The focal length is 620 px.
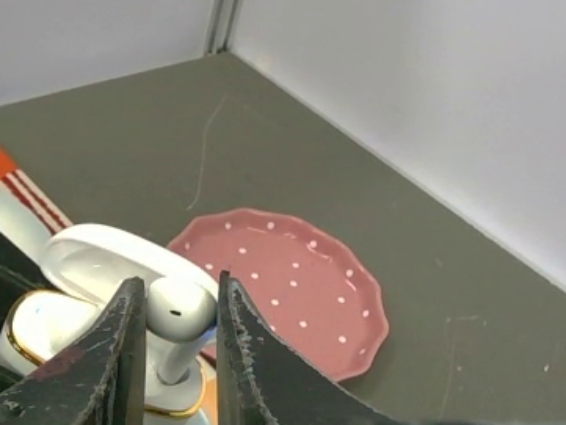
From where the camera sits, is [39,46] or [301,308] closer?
[301,308]

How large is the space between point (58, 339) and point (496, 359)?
1.660 feet

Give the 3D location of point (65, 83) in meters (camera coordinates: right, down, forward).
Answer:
(-0.279, -0.165, 0.760)

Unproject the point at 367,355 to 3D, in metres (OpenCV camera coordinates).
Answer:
(0.066, 0.114, 0.503)

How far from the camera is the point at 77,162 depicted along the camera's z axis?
1.993ft

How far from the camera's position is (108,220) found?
0.558 meters

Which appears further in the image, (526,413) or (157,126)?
(157,126)

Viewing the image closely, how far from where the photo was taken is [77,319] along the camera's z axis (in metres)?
0.147

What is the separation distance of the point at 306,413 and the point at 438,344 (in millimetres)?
516

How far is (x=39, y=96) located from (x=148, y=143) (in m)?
0.143

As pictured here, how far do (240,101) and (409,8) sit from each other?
0.228 metres

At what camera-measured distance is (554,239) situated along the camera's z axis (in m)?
0.704

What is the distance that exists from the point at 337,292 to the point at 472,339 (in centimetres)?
13.2

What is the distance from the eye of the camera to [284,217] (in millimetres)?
599

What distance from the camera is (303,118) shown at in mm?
800

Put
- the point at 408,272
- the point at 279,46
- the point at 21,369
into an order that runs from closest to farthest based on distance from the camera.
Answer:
the point at 21,369
the point at 408,272
the point at 279,46

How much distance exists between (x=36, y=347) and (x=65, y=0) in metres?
0.645

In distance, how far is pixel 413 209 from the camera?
71.4 cm

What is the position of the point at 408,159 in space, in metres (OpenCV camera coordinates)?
(0.152, -0.066, 0.784)

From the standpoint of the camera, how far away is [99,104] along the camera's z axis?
696 mm

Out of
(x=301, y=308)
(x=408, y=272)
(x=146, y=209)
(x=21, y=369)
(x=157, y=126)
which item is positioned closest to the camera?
(x=21, y=369)

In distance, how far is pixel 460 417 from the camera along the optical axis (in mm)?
511

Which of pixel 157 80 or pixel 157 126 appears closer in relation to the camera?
pixel 157 126
